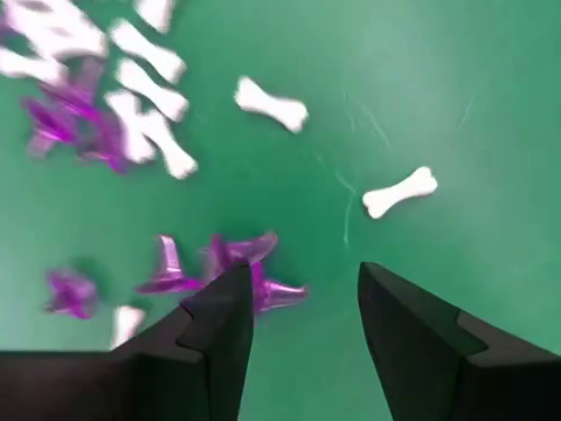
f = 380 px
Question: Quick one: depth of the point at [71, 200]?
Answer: 145 millimetres

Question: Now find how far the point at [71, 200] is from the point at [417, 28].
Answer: 142 millimetres

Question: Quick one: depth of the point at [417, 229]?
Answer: 138 millimetres

